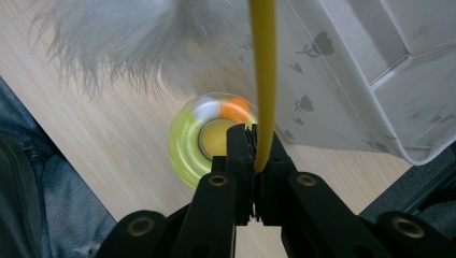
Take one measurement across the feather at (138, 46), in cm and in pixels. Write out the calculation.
True size ≈ 23.7 cm
Edges: (50, 46), (223, 46)
Size in the image = 223 − 50 = 173 px
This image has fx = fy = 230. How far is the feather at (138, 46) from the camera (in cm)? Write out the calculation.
Distance = focal length × true size ÷ size in the image = 230 × 23.7 ÷ 173 = 31.5 cm
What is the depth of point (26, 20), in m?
0.31
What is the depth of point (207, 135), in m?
0.17
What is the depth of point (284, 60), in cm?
23.3
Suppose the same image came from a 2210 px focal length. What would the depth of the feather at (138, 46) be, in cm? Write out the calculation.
Distance = focal length × true size ÷ size in the image = 2210 × 23.7 ÷ 173 = 302.8 cm
